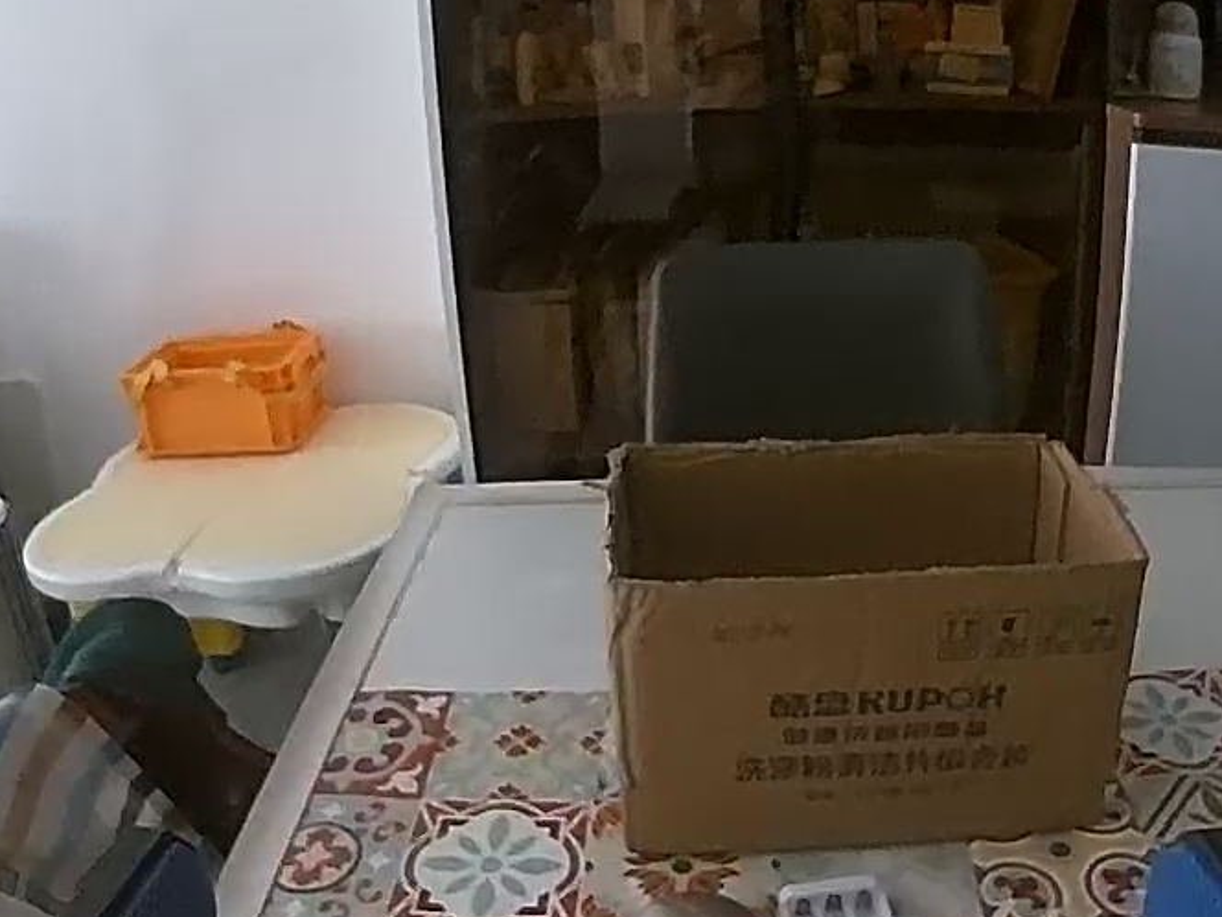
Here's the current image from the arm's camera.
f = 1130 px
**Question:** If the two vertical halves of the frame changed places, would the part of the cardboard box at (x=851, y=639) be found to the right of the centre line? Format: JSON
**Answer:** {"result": "no"}

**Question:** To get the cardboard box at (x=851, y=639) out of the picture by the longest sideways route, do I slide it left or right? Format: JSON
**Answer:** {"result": "left"}

